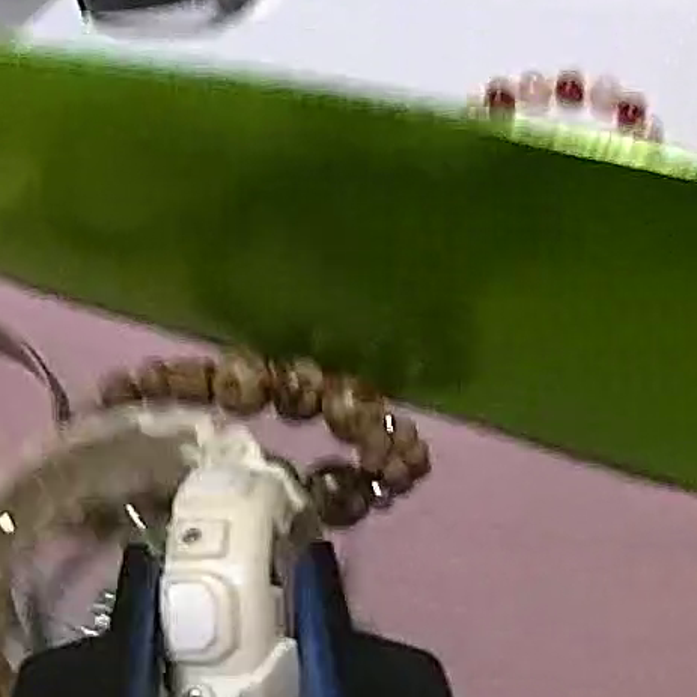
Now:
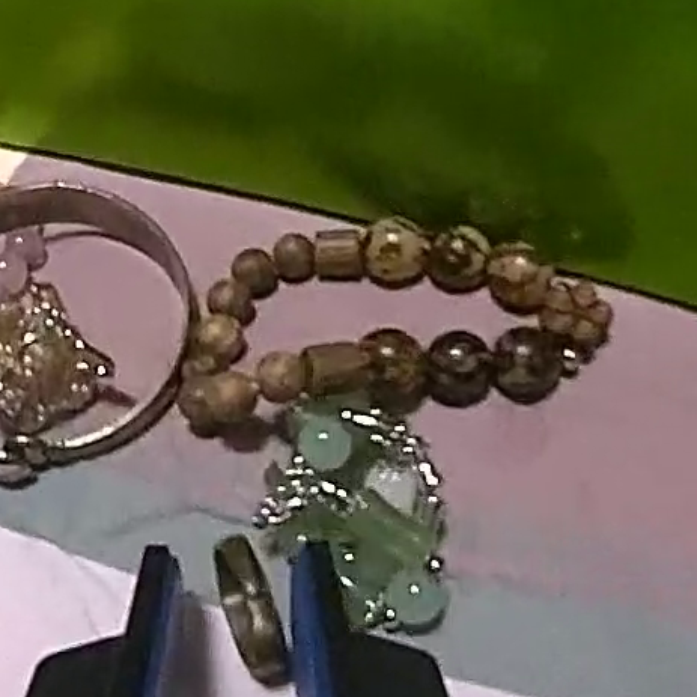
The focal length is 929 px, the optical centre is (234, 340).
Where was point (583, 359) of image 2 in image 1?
[395, 493]
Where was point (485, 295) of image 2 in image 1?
[321, 424]
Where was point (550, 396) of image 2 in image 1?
[356, 528]
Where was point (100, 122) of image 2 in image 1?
[12, 244]
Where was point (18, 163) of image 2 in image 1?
out of view
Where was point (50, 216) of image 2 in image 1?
out of view
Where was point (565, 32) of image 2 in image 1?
[355, 208]
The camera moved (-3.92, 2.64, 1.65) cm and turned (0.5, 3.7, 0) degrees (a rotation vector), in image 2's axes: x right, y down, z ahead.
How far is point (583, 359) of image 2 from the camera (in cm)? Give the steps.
In image 1: (395, 493)
Lens distortion: too large to triangulate
Depth ~ 15.1 cm
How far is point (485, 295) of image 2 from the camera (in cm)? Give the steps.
In image 1: (321, 424)
Lens distortion: small
Without the rotation = (321, 424) rotated by (-0.5, -3.7, 0) degrees = (261, 432)
Shift in x = 261 - 485 = -224 px
Pixels from centre = 261 - 234 = 27 px
Depth = (focal length * move right - pixels from centre * move ahead) / shift = (929 * (-3.92) - 27 * 1.65) / (-224) = (-3641.68 - 44.55) / (-224) = -3686.23 / (-224) = 16.5 cm
